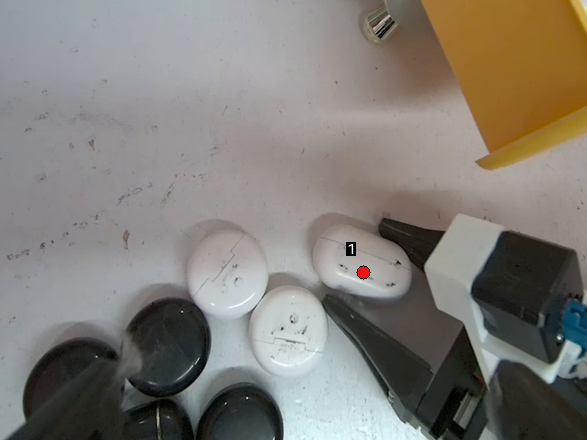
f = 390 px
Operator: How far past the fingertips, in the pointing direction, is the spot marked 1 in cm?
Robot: around 12.9 cm
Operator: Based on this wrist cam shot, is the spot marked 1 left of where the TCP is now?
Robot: no
